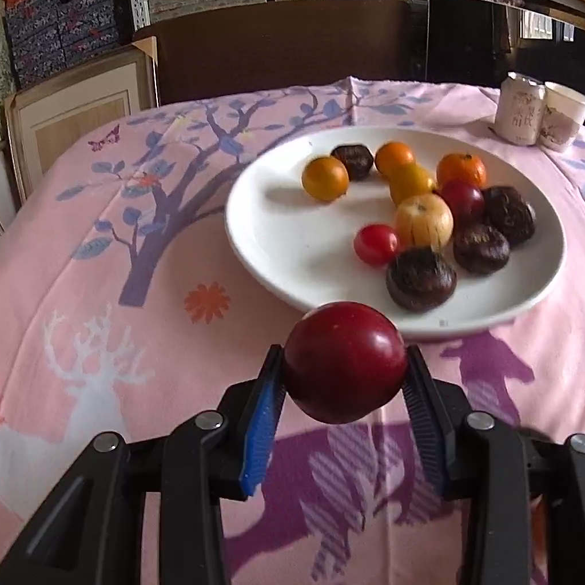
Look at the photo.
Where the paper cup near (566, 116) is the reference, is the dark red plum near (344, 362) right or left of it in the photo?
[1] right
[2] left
2
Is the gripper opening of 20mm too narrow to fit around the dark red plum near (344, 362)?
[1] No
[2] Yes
2
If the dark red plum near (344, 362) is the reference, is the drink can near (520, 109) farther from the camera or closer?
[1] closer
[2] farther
2
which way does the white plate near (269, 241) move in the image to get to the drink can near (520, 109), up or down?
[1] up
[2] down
1
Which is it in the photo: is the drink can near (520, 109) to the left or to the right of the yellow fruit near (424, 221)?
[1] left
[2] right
2
